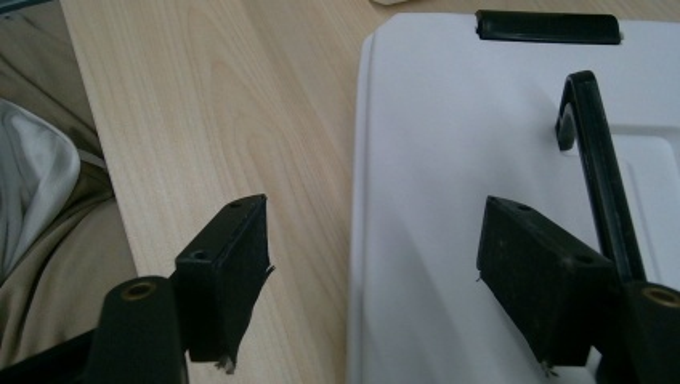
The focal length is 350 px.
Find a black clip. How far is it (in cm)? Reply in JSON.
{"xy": [550, 26], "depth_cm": 16.9}
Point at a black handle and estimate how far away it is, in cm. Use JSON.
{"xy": [592, 137], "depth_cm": 10.9}
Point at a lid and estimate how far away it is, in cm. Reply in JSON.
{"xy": [481, 120], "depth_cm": 15.4}
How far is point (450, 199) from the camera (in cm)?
14.2
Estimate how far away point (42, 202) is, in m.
0.247
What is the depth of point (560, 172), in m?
0.147
